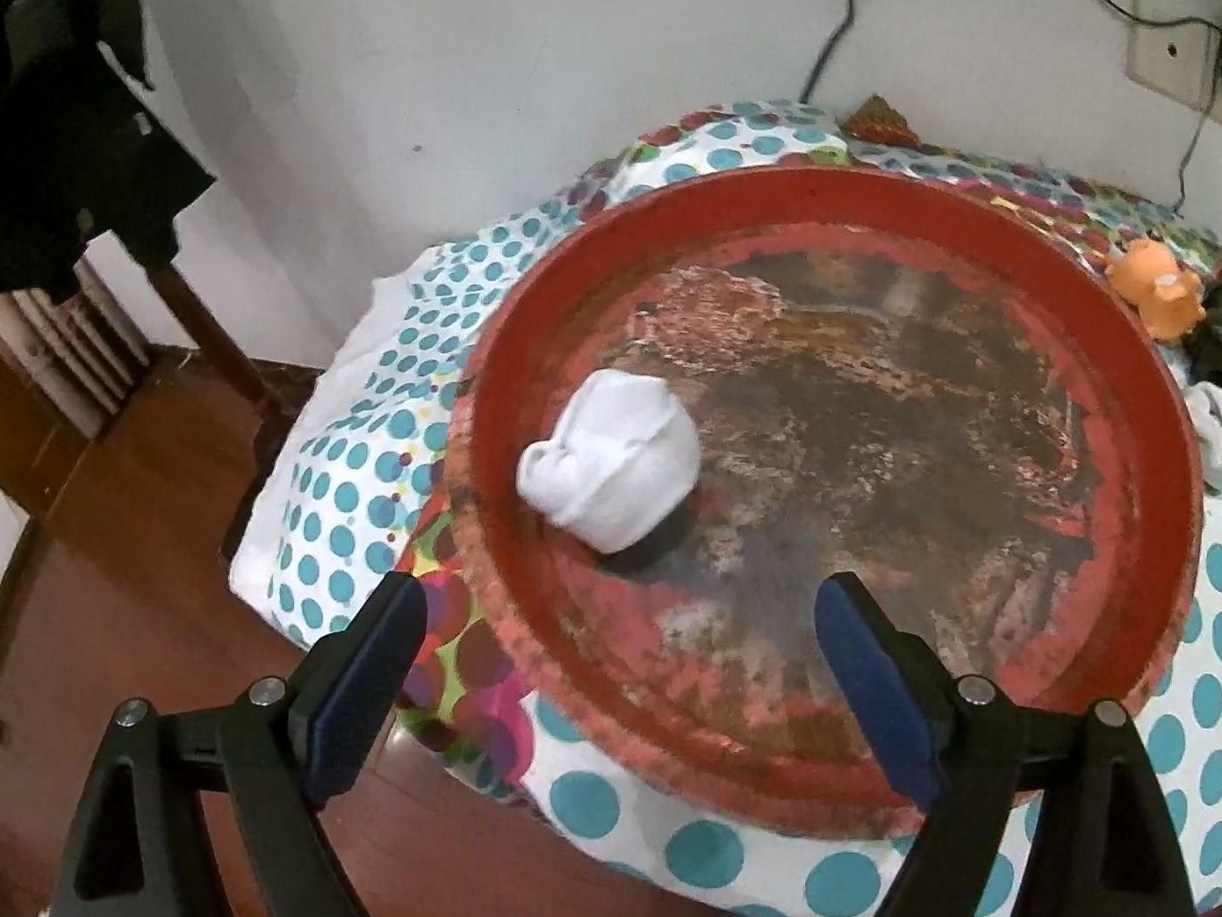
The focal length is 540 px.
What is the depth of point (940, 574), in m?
0.17
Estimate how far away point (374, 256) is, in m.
0.76
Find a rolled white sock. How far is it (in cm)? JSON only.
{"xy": [610, 472], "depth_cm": 17.0}
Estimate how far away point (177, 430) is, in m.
1.36
